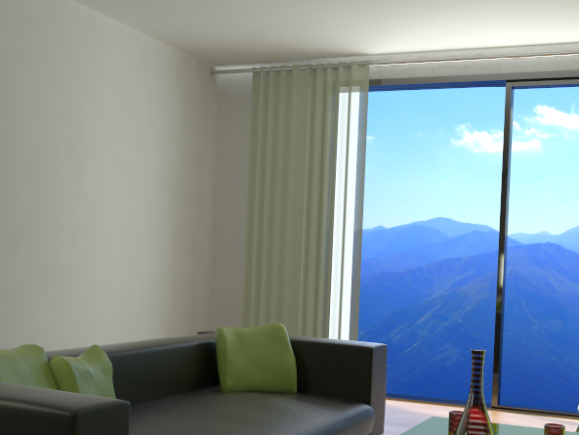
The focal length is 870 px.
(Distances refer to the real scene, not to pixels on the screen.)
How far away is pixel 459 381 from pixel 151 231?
7.20 m

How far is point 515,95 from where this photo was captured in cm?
1245

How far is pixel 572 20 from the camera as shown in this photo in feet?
18.2

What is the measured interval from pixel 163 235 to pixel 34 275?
57.4 inches

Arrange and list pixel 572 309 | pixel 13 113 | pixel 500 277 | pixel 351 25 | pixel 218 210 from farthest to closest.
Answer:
1. pixel 572 309
2. pixel 218 210
3. pixel 500 277
4. pixel 351 25
5. pixel 13 113

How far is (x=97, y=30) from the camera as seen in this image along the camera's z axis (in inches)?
232

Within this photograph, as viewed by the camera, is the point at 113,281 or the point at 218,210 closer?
the point at 113,281

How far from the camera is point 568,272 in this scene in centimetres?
1204

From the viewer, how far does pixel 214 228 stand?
735cm

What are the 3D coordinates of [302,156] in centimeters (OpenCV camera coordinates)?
(10, -48, 691)

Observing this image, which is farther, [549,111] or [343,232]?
[549,111]

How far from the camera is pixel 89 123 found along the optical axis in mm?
5827

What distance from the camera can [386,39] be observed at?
20.5ft

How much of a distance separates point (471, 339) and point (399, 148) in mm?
2960

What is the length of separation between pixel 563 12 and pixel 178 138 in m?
3.01

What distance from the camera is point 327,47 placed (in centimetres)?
654

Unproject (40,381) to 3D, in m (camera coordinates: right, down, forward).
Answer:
(-0.85, 0.56, 2.94)

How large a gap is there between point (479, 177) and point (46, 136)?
8242mm

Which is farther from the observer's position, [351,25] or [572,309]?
[572,309]

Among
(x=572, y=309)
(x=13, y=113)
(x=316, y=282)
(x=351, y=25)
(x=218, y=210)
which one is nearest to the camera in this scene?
(x=13, y=113)

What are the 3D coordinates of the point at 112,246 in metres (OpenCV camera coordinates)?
(-1.23, 0.21, 6.07)

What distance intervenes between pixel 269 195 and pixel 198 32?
1436 mm

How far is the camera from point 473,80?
6.50m
